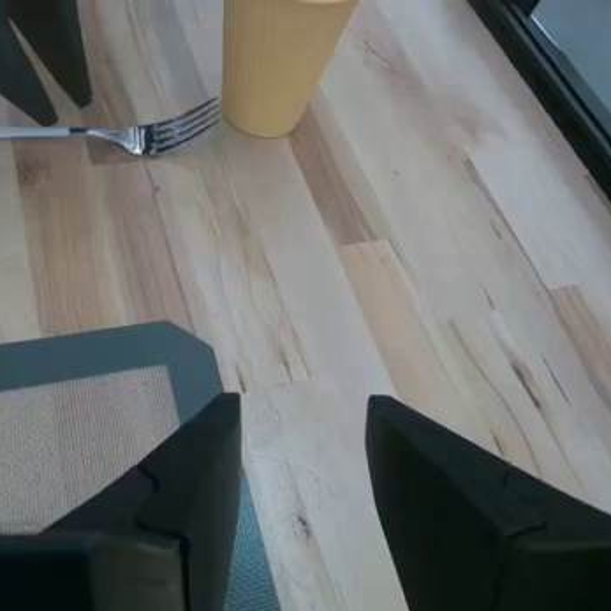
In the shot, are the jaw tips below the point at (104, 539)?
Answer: no
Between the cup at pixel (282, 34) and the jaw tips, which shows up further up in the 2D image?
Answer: the cup at pixel (282, 34)
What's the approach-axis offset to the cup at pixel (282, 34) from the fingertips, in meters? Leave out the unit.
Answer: 0.246
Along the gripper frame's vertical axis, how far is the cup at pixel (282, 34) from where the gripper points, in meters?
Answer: 0.092 up
